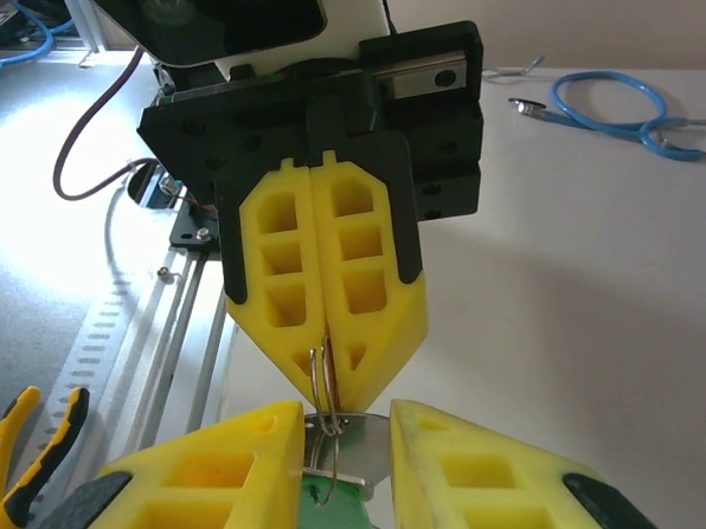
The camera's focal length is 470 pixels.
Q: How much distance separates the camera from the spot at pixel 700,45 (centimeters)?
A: 68.0
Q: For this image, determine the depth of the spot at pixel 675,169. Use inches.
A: 20.0
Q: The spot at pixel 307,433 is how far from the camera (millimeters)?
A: 104
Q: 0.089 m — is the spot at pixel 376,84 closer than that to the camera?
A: No.
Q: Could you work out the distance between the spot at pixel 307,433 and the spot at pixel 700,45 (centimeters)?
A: 85.2
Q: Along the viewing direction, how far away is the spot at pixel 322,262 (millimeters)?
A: 113
